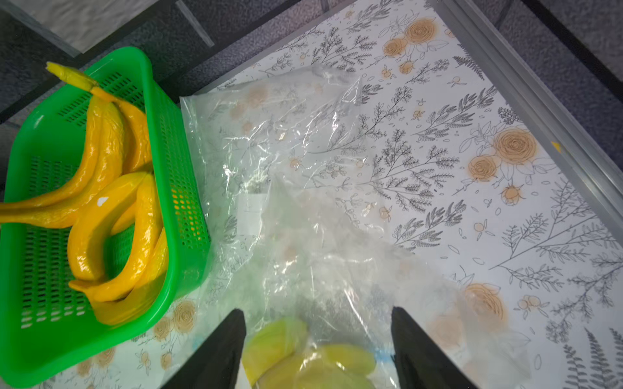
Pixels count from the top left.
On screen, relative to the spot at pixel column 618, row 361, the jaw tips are higher.
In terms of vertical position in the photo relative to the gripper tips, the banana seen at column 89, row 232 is further up.
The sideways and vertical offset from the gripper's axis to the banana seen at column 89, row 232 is 12.6 inches left and 3.7 inches down.
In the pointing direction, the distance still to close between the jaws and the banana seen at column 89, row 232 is 7.5 inches.
